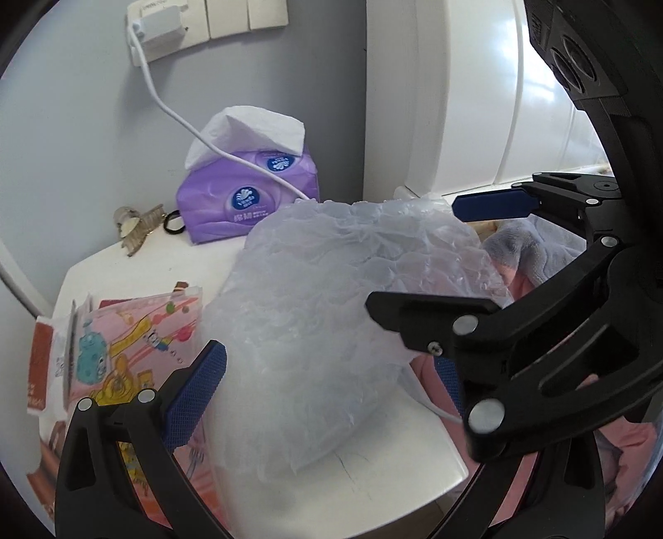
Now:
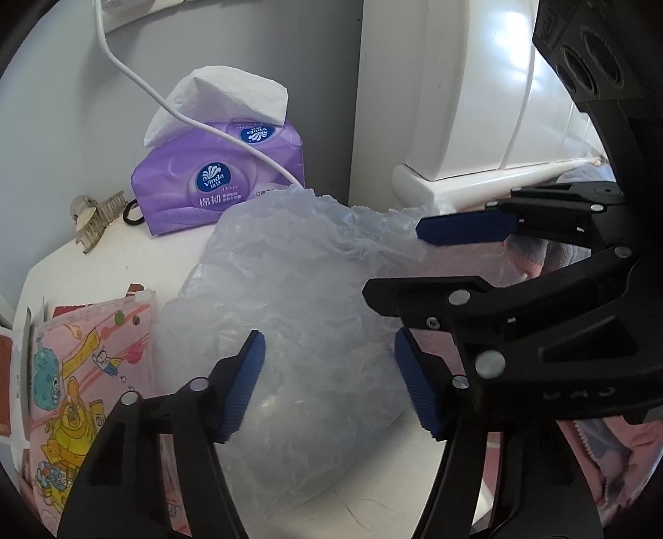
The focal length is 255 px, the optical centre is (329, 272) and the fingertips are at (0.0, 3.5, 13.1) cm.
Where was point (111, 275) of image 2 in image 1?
[155, 275]
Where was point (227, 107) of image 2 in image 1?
[255, 140]
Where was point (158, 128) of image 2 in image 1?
[197, 156]
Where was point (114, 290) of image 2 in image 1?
[159, 287]
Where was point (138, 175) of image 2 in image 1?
[182, 194]
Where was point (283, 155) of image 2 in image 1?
[301, 181]
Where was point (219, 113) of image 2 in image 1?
[248, 143]
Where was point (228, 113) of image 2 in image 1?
[256, 145]
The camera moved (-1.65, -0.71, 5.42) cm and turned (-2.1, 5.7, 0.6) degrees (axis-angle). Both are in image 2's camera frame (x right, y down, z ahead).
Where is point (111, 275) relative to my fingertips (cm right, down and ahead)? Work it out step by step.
In image 1: (155, 275)
Lens distortion: too large to triangulate
Depth ~ 20.6 cm
Right of the camera ~ -24.2 cm
Down from the camera ~ 0.3 cm
From the fingertips = (right, down, depth) - fingertips = (-24.2, 0.3, 20.6) - (0.0, 3.5, 13.1) = (-24.2, -3.2, 7.5) cm
Is that point where the fingertips would close? no
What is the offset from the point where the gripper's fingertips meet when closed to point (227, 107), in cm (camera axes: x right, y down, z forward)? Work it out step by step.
In image 1: (255, 140)
Lens distortion: too large to triangulate
Depth ~ 18.6 cm
Right of the camera ~ -9.4 cm
Down from the camera ~ -15.3 cm
From the fingertips = (right, down, depth) - fingertips = (-9.4, -15.3, 18.6) - (0.0, 3.5, 13.1) = (-9.4, -18.8, 5.5) cm
Is that point where the fingertips would close? no
